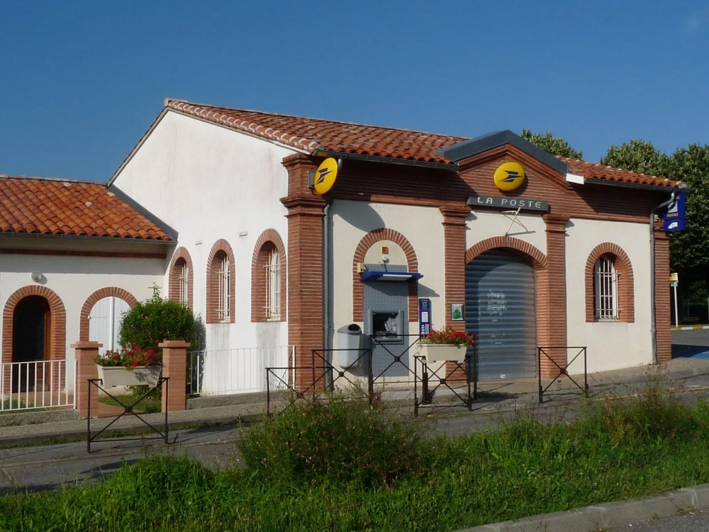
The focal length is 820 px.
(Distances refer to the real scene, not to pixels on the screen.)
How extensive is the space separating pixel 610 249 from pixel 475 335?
13.0ft

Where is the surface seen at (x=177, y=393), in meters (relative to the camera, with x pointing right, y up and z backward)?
(-2.84, -2.06, -13.24)

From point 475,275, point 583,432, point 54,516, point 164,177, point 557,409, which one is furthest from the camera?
point 164,177

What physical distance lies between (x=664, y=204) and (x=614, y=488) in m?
13.3

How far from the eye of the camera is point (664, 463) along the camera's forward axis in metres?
7.45

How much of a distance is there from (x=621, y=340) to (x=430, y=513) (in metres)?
13.3

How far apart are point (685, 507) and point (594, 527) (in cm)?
100

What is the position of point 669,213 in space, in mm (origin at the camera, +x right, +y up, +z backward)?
(7179, 1206, -18734)

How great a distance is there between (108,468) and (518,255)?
35.6 feet

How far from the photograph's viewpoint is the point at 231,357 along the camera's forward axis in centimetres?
1628

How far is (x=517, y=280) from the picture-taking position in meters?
17.4

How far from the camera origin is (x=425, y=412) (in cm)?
1265

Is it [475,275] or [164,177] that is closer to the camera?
[475,275]

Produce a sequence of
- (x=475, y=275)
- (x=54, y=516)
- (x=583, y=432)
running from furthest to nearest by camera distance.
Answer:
(x=475, y=275)
(x=583, y=432)
(x=54, y=516)

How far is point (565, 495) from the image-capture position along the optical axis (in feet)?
21.2

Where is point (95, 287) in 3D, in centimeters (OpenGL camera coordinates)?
(-599, -50, -1900)

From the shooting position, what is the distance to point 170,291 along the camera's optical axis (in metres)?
19.8

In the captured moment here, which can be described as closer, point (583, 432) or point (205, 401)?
point (583, 432)

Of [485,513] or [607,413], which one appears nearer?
[485,513]

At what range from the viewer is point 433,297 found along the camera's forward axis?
15.9 meters

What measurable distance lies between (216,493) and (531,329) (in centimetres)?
1224

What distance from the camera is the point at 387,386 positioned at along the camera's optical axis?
49.3 ft

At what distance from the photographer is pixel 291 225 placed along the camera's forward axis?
48.4 ft
